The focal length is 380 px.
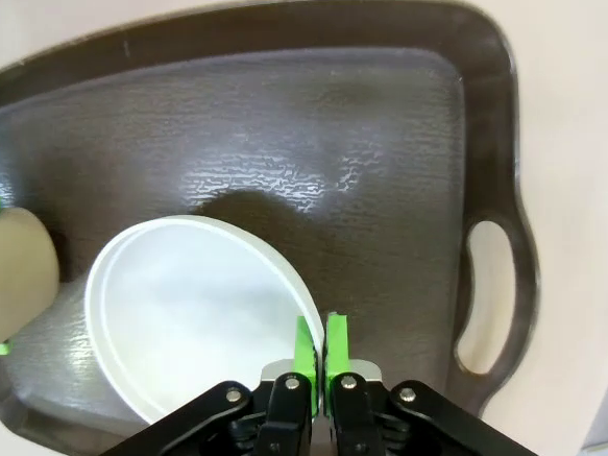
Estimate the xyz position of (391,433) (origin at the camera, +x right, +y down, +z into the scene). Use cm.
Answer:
(2.5, 5.9, 9.6)

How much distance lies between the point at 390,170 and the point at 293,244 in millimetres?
61

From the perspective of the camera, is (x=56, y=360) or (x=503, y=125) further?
(x=56, y=360)

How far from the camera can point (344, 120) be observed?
0.565 ft

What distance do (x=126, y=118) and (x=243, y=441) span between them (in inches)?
6.94

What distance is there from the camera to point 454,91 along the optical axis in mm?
159

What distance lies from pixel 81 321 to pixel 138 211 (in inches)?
4.10

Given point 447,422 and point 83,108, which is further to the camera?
point 83,108

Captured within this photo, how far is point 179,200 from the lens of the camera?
19.8cm

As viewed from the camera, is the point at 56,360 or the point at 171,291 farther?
the point at 56,360

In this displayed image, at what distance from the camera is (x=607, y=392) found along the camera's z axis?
0.589 ft

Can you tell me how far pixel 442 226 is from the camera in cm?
17.6

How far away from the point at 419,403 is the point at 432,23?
0.516 ft

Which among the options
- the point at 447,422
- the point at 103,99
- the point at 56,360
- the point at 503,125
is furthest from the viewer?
the point at 56,360

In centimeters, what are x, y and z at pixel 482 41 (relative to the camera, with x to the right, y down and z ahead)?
(8.3, -8.8, 14.9)

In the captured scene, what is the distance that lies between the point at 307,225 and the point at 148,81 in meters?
0.12

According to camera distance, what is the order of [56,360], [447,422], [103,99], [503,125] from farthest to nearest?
[56,360] → [103,99] → [503,125] → [447,422]

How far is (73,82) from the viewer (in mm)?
194

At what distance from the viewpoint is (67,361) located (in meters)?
0.25

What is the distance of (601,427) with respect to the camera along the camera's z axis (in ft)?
0.60

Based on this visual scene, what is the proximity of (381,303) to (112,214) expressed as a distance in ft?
0.53

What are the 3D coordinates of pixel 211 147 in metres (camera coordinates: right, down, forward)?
(-0.047, -0.041, 0.187)

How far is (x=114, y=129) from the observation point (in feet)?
0.64
